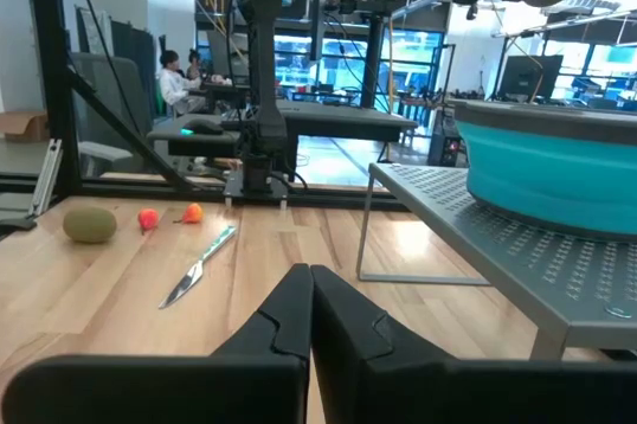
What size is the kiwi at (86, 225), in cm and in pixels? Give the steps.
Physical size ≈ 7.1 cm
Edge pixels: (63, 225), (116, 225)
Size in pixels = 116 − 63 = 53 px
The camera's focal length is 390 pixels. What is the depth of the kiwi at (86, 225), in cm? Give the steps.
Depth = focal length × physical size ÷ size in pixels = 390 × 7.1 ÷ 53 = 52.2 cm
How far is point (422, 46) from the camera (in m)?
4.619
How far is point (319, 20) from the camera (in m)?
1.061
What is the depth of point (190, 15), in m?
4.735
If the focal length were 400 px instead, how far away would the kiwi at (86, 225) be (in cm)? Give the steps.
Depth = focal length × physical size ÷ size in pixels = 400 × 7.1 ÷ 53 = 53.6 cm
